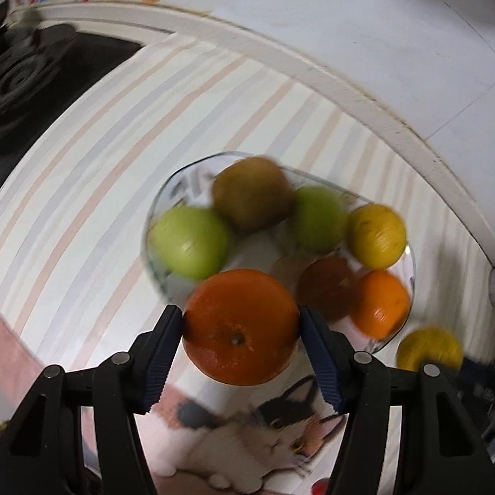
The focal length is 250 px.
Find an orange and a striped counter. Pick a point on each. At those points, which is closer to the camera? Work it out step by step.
Orange: pixel (241, 326), depth ~ 10.5 cm
Striped counter: pixel (75, 195), depth ~ 21.7 cm
Compare the depths: 10.5 < 21.7
Closer: orange
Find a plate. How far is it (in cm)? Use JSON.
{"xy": [173, 187], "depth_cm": 20.9}
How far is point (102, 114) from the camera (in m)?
0.242
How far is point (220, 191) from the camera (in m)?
0.183
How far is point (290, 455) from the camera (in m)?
0.190
